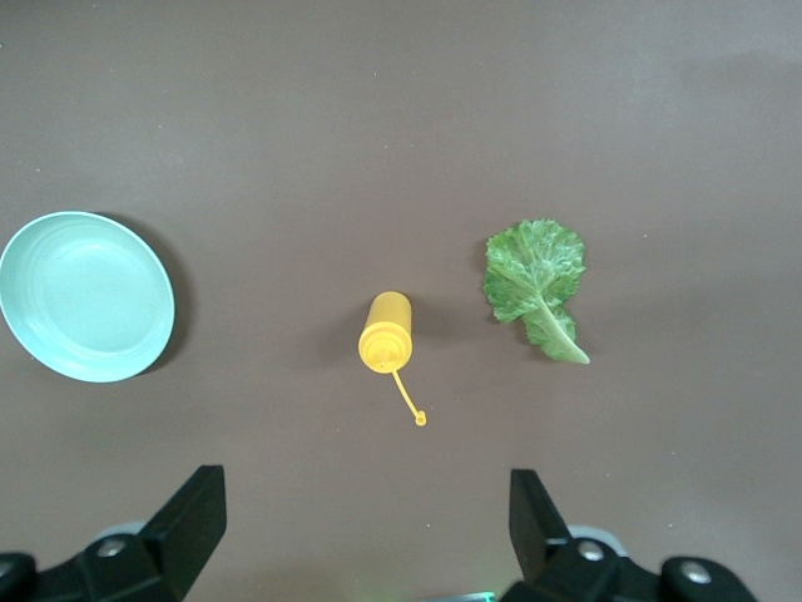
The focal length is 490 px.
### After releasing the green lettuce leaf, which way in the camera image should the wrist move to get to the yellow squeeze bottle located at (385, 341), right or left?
Left.

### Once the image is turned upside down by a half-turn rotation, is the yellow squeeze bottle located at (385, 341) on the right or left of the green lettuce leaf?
Right.

